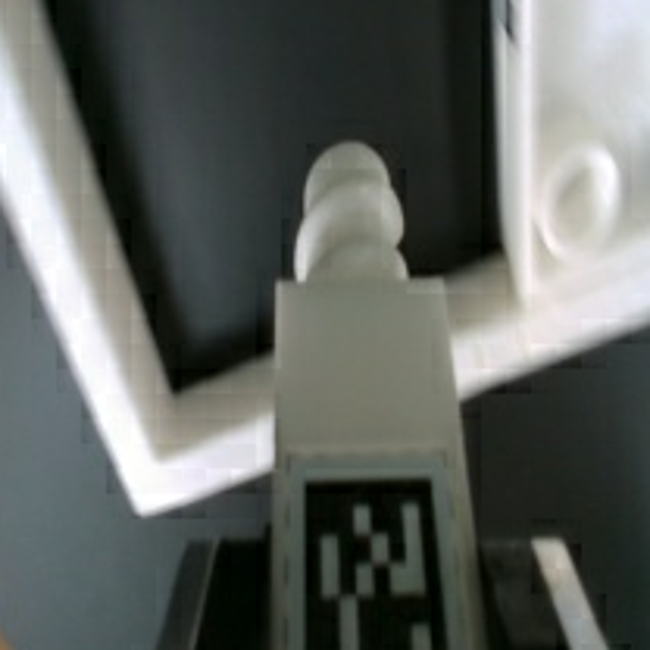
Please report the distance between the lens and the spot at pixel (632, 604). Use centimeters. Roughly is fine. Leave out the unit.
37
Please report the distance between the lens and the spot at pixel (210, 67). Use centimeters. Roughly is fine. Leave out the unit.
22
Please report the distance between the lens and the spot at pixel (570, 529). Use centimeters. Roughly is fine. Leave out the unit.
33
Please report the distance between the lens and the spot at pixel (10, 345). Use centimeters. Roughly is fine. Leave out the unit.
27
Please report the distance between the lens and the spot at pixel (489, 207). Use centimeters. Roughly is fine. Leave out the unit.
24
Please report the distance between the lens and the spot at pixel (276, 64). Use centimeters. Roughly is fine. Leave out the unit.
22
